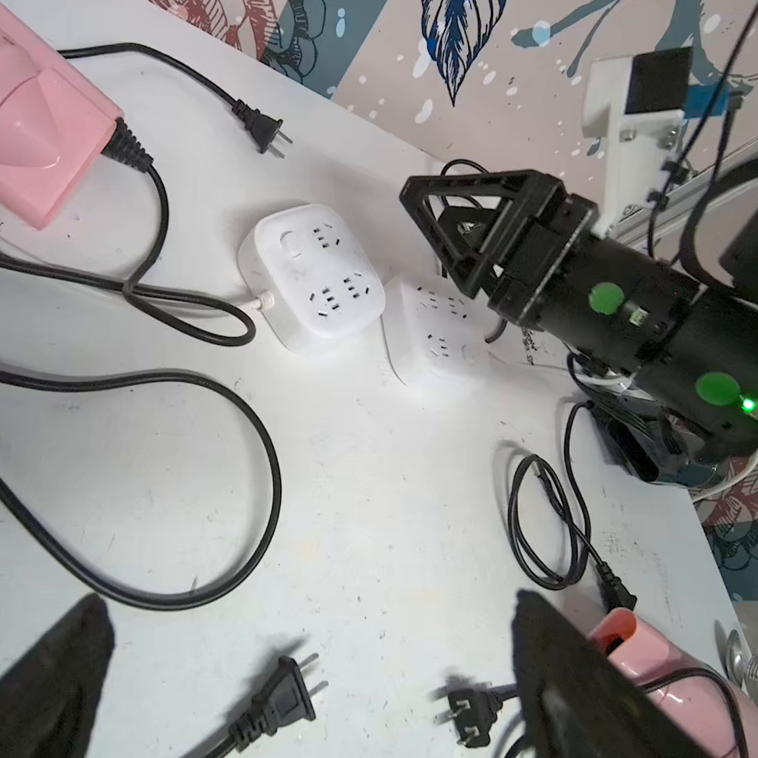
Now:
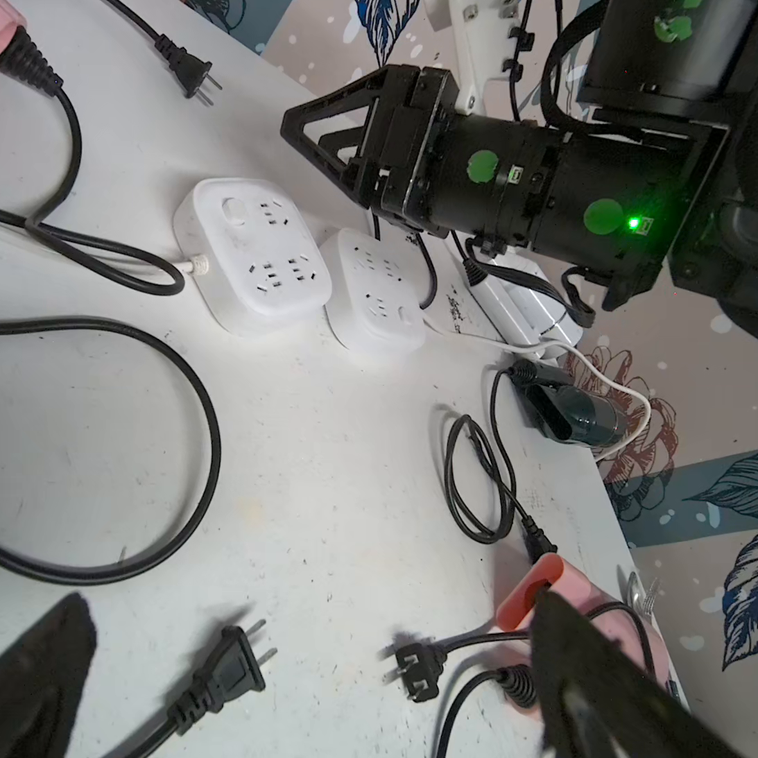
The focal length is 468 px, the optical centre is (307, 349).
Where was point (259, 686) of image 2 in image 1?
[310, 715]
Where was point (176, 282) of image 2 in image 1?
[247, 331]
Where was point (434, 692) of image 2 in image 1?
[486, 740]
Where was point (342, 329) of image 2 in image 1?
[403, 369]
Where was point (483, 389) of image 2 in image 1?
[556, 424]
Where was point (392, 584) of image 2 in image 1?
[447, 625]
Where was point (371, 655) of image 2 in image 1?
[422, 695]
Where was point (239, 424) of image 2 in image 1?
[299, 464]
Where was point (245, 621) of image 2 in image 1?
[299, 653]
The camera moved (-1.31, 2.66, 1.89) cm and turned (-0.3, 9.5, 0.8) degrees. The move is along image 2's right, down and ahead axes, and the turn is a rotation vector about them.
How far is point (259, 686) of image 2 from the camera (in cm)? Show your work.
Match in image 1: (310, 715)
Lens distortion: small, but non-square pixels can throw off triangulation
Depth by eye ≈ 20.9 cm
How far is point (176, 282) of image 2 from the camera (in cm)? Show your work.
Match in image 1: (247, 331)
Lens distortion: small
Without the rotation = (247, 331) rotated by (0.3, -9.5, -0.8) degrees = (165, 329)
Parallax in y = 329 − 282 = 47 px
Pixels from centre = 329 − 349 = -20 px
Depth = (focal length × move down − pixels from centre × move ahead) / parallax = (468 × 2.66 − (-20) × 1.89) / 47 = (1244.88 − (-37.8)) / 47 = 1282.68 / 47 = 27.3 cm
